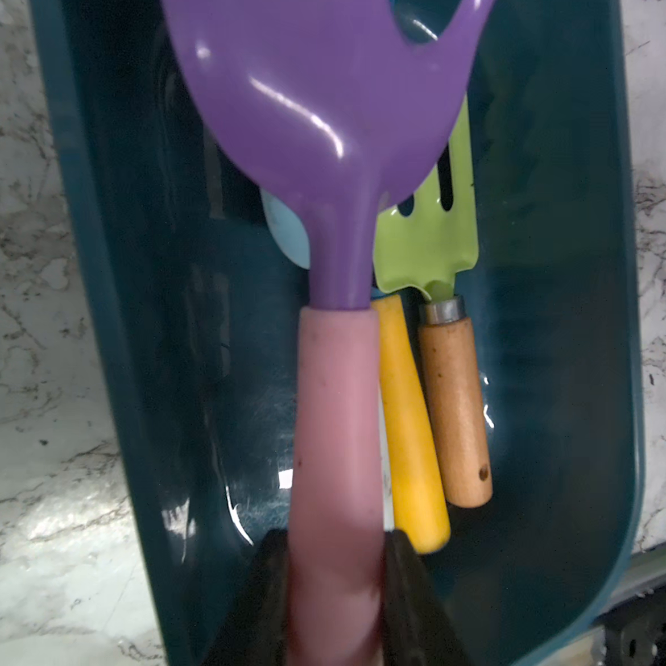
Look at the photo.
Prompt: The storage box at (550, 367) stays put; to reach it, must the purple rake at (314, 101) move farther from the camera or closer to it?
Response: farther

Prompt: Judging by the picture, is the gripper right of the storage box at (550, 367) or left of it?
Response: left

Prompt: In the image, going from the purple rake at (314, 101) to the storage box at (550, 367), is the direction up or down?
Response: down

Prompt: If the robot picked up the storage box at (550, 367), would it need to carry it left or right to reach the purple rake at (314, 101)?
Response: left

